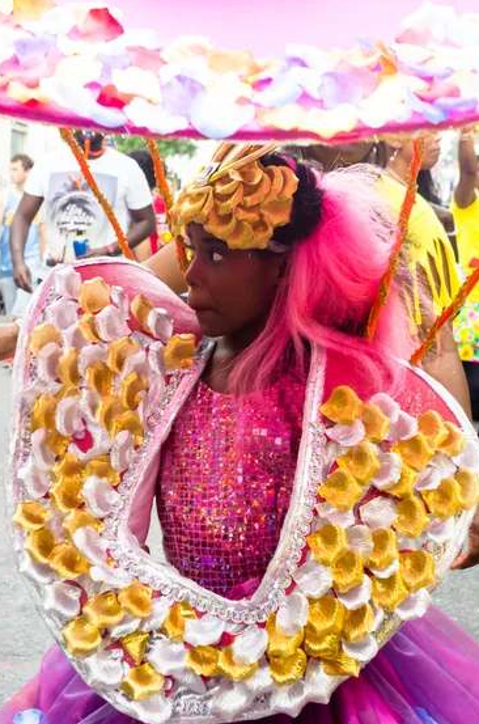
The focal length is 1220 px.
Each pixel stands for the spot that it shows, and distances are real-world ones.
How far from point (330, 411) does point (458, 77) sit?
0.60 metres

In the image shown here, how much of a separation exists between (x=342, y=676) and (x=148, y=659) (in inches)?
11.7

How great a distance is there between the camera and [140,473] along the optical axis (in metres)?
2.04

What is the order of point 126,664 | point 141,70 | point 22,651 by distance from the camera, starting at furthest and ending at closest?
point 22,651
point 126,664
point 141,70

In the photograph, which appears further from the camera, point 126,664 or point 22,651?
point 22,651

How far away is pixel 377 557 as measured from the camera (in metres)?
1.85

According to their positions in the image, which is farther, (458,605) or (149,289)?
(458,605)

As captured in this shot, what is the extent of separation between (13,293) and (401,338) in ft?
28.4

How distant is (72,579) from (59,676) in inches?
16.6

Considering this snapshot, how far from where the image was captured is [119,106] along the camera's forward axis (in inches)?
57.5

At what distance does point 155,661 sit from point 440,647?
0.64 m

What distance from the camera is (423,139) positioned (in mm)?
1750

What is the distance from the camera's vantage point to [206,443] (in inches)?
80.6

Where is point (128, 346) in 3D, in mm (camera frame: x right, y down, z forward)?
(-189, -27, 2087)

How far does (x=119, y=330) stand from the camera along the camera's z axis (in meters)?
2.10

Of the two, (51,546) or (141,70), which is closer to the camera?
(141,70)

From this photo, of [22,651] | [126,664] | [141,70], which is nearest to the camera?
[141,70]

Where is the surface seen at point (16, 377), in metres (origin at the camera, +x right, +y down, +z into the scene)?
(-0.38, 0.03, 2.09)

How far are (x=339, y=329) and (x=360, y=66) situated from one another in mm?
633

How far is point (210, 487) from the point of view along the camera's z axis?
2.02 m

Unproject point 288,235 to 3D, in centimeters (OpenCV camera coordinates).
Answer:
(8, -21, 202)

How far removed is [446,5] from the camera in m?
1.55

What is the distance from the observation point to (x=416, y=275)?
249 cm
